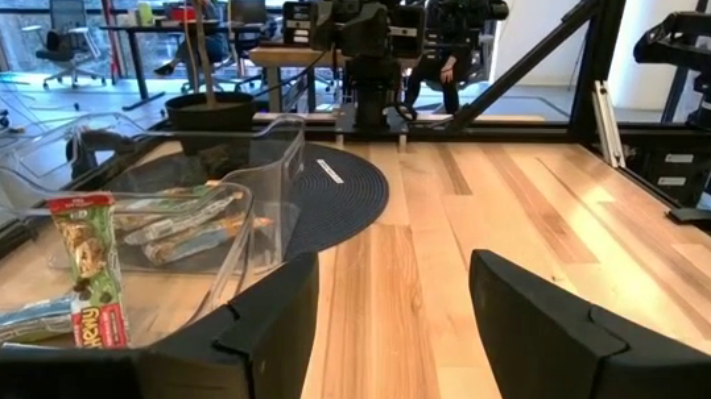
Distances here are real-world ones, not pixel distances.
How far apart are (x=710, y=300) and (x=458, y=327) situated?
22.4 cm

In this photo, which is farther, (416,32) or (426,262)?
(416,32)

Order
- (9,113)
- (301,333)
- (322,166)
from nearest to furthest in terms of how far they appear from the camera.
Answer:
(301,333)
(322,166)
(9,113)

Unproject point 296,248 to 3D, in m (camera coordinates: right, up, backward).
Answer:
(-0.059, -0.049, -0.431)

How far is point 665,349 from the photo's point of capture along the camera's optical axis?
0.190 ft

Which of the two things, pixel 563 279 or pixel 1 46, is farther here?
pixel 1 46

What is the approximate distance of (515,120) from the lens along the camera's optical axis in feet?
2.61

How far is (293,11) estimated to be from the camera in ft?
1.87

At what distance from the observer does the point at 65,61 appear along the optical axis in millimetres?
4399

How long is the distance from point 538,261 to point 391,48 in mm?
325

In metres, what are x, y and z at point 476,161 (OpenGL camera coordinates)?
(0.191, 0.060, -0.669)

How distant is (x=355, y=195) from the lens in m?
0.55

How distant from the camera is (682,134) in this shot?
0.72m

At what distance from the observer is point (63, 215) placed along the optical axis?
0.31m

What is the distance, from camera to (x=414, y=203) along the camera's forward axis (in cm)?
52.9

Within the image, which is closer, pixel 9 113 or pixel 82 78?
pixel 9 113

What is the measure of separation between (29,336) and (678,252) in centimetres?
57.4

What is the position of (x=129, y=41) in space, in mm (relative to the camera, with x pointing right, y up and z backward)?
(-2199, 1545, -4143)

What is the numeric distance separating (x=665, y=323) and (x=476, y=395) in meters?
0.18

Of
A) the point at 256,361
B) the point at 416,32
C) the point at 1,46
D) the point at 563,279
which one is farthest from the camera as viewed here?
the point at 1,46

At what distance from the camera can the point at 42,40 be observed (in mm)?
4324

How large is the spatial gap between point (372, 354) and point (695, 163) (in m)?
0.76

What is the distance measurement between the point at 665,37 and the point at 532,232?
63.3 cm
